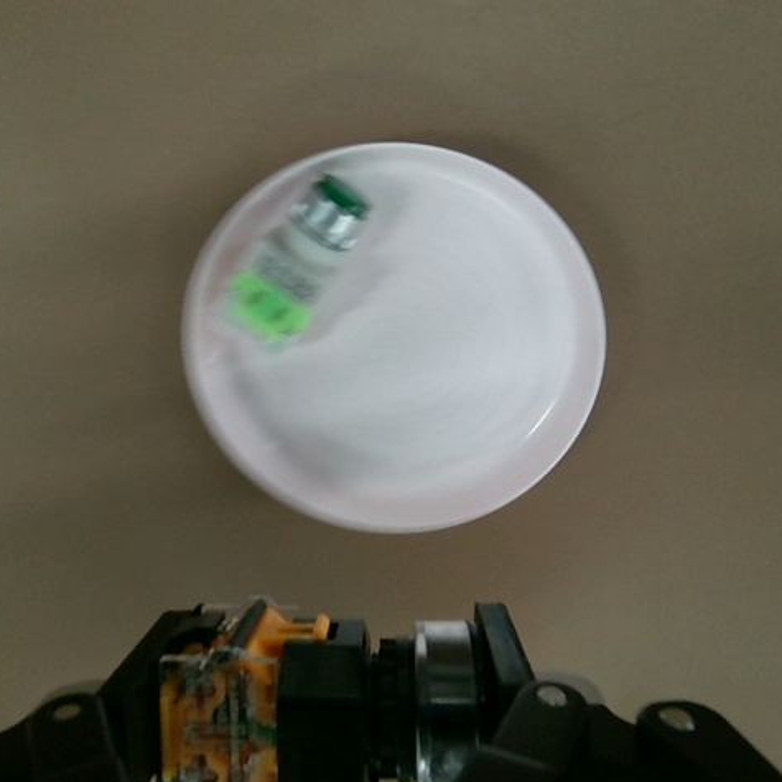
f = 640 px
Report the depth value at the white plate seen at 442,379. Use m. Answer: 0.302
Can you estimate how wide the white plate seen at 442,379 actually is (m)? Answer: 0.187
